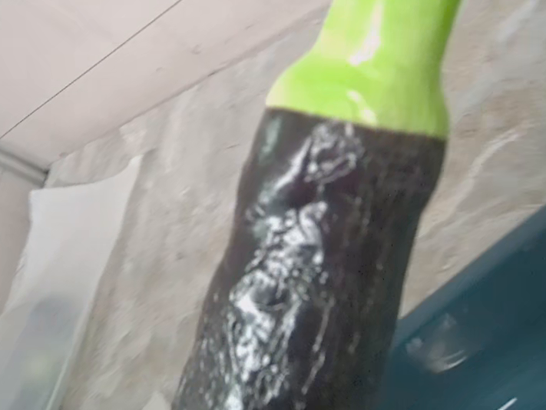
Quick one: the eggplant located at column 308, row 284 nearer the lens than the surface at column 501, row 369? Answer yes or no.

yes

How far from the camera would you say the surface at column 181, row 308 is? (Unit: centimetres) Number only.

43.8

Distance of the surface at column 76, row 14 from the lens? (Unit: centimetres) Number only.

51.3

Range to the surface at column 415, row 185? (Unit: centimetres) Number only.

7.6

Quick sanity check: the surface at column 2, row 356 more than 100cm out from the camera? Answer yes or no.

no

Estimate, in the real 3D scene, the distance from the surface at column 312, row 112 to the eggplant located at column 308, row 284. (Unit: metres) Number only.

0.023

